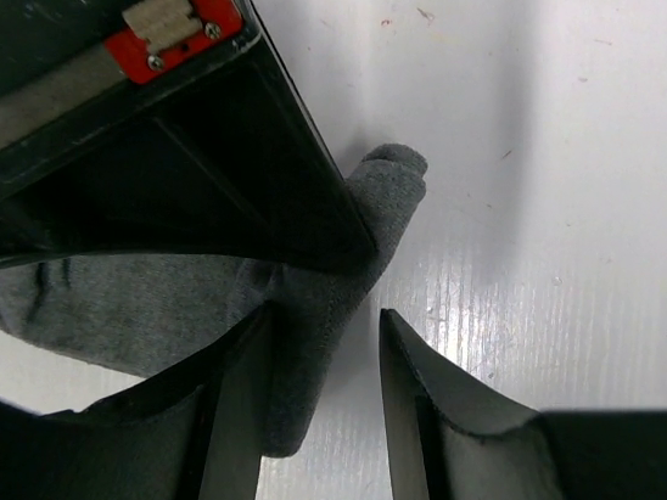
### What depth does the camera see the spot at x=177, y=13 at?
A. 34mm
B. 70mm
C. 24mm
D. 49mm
B

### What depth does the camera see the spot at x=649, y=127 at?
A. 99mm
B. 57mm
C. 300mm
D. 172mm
D

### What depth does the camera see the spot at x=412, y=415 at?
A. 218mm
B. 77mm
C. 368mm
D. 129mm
B

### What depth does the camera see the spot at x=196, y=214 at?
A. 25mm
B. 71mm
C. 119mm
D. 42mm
C

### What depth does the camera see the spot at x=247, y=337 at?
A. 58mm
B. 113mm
B

